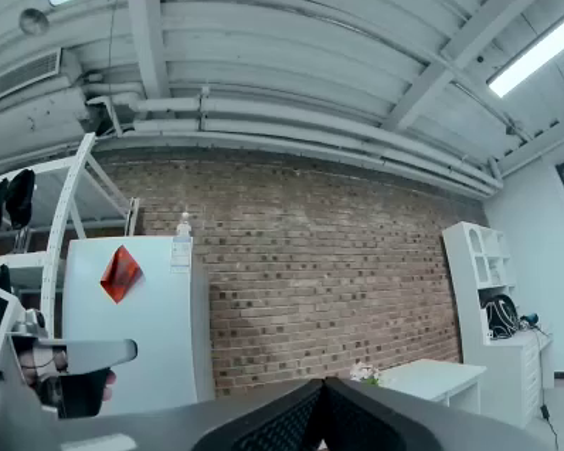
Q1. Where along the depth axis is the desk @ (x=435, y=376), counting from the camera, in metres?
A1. Approximately 0.83 meters

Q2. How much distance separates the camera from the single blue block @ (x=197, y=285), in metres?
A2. No single blue block in this image

